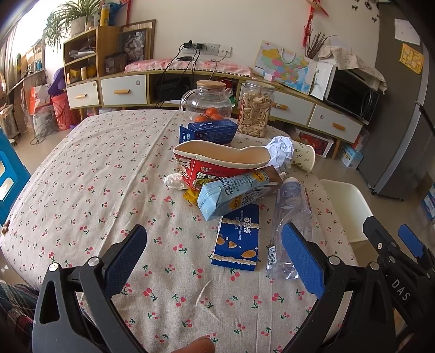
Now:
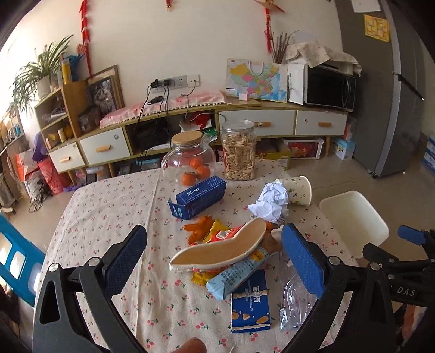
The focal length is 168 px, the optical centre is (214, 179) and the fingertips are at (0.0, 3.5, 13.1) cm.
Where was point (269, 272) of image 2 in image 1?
[262, 212]
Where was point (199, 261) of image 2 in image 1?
[204, 153]
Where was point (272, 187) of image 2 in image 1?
[280, 140]
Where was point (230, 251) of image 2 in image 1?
[235, 157]
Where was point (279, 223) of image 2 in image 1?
[280, 171]
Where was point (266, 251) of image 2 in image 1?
[267, 176]
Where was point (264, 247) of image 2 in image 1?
[266, 172]
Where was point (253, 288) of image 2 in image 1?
[245, 218]
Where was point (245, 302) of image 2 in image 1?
[234, 229]
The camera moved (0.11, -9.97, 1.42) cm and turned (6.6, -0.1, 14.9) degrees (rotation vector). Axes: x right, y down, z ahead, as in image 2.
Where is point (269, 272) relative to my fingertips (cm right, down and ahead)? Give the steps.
Match in image 1: (262, 212)
Lens distortion: too large to triangulate
Depth by eye ≈ 24.9 cm
Right of the camera ≈ 9.6 cm
Down from the camera ≈ 16.2 cm
From the fingertips = (right, down, depth) − fingertips = (9.6, 16.2, 24.9) − (0.0, 3.5, 13.1) = (9.6, 12.7, 11.8) cm
Would the fingertips close on that exact spot? no
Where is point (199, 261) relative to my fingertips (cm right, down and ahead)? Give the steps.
Match in image 1: (204, 153)
Lens distortion: too large to triangulate
Depth by eye ≈ 17.9 cm
Right of the camera ≈ -1.7 cm
Down from the camera ≈ 9.5 cm
From the fingertips = (right, down, depth) − fingertips = (-1.7, 9.5, 17.9) − (0.0, 3.5, 13.1) = (-1.7, 6.0, 4.8) cm
Would the fingertips close on that exact spot? no
